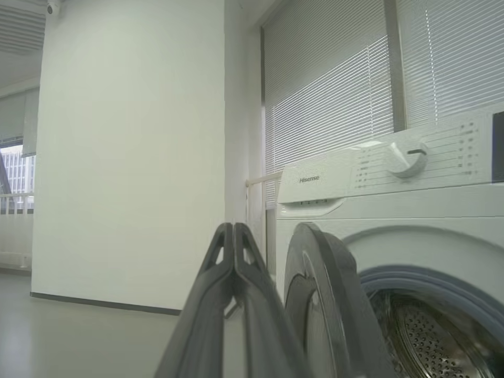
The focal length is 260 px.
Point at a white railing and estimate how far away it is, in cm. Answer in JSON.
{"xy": [6, 223], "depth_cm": 318.2}
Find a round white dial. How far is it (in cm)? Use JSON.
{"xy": [405, 151], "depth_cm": 35.7}
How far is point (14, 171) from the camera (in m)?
3.239
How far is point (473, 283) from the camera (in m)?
0.295
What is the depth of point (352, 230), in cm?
44.0
